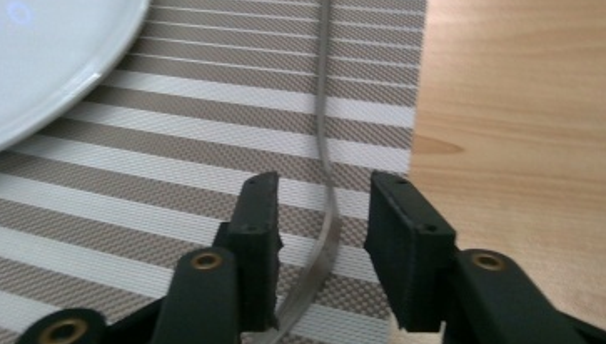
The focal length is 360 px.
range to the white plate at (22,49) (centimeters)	19.4
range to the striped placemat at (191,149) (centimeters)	15.9
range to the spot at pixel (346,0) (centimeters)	20.2
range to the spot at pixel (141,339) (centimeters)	6.4
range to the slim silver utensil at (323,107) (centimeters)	16.5
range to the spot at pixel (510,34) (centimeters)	18.1
